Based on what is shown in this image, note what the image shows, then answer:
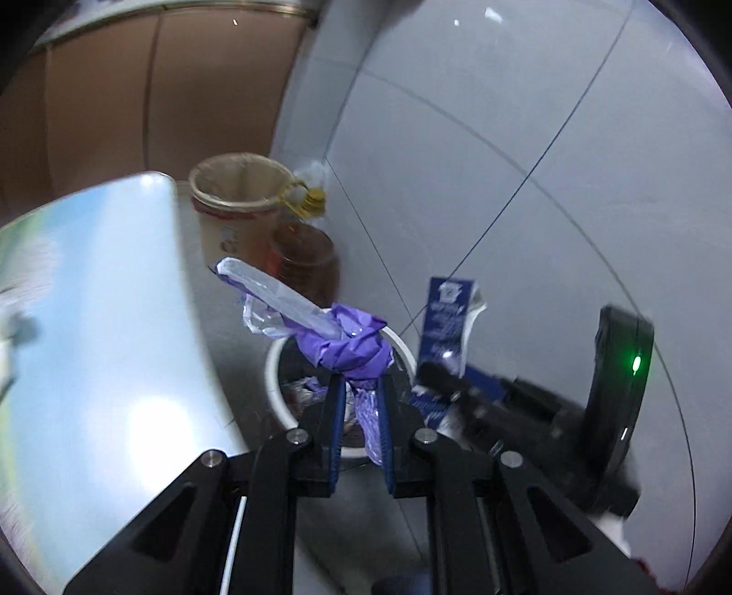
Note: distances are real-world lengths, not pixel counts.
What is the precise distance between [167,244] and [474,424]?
0.265m

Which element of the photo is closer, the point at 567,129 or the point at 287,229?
the point at 567,129

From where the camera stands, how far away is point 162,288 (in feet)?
0.578

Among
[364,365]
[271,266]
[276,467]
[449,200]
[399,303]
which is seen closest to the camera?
[276,467]

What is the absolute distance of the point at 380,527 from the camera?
0.490 metres

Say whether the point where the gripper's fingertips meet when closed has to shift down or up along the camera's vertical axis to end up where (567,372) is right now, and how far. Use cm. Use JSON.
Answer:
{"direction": "down", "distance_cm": 3.5}

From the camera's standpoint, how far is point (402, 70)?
0.410 metres

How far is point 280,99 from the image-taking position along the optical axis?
0.685 meters

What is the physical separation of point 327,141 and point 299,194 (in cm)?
32.4

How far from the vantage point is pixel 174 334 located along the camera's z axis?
0.532 feet

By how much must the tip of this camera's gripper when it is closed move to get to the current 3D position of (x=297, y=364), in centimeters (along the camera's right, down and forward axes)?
(-11.6, 6.7, 36.2)

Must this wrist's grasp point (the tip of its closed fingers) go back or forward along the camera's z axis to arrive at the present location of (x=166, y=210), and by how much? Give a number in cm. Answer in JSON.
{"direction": "forward", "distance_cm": 8.7}

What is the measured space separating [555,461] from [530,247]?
25.1 centimetres

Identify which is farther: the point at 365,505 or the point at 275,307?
the point at 365,505

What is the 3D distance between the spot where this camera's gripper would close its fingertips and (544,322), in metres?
0.245

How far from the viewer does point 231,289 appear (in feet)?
2.372

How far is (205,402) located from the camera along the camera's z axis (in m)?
0.147

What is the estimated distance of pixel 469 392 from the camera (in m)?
0.150

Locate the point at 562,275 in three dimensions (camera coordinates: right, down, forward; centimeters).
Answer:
(21.2, -3.5, 24.2)

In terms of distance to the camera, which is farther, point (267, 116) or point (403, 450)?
point (267, 116)

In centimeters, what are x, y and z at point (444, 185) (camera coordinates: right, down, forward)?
(12.2, -18.3, 38.0)

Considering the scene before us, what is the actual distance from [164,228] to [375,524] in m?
0.662

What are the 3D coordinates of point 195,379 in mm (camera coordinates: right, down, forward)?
(-106, 45, 152)

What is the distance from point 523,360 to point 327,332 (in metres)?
0.275

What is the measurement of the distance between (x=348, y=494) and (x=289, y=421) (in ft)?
1.070

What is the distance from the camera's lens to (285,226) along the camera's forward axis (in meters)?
0.614

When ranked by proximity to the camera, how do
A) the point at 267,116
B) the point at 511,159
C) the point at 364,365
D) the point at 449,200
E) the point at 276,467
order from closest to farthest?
the point at 276,467, the point at 364,365, the point at 511,159, the point at 449,200, the point at 267,116
